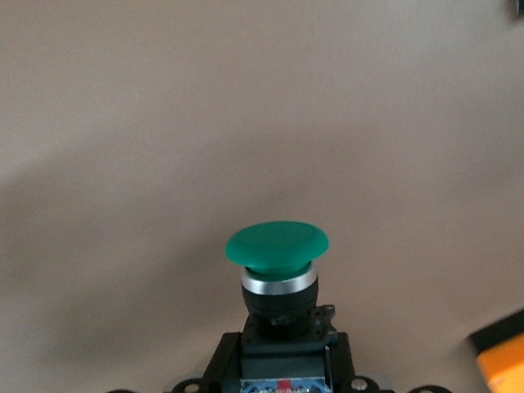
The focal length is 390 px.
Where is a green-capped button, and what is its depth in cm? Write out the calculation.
Pixel: (278, 250)
Endpoints: (225, 250), (326, 250)
Size in pixels = 326 - 225 = 101 px
Physical size ≈ 3.7 cm
Depth = focal length · physical size / size in pixels = 390 · 3.7 / 101 = 14.3 cm
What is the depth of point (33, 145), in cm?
35.9
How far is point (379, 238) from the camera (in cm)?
36.2
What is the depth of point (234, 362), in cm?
14.3
